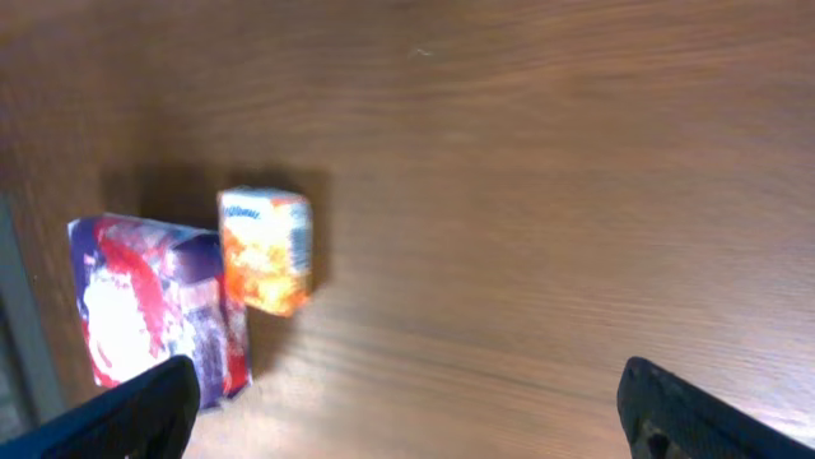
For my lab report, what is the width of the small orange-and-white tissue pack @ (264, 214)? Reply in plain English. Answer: The physical width of the small orange-and-white tissue pack @ (264, 214) comes out to 5.7 centimetres.
